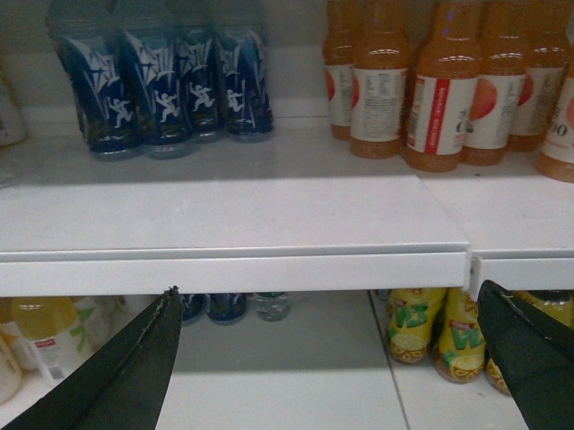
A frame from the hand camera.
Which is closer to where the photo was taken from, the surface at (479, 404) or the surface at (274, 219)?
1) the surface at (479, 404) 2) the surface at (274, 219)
2
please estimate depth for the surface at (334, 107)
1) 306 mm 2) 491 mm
2
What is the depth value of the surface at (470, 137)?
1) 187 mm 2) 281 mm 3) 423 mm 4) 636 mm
3
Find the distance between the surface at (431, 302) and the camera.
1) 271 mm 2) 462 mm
2
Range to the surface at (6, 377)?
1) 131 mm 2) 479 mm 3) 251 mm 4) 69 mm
2
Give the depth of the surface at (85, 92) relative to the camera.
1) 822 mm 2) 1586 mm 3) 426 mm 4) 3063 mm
3
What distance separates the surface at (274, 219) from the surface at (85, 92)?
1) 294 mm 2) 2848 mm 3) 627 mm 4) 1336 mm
1
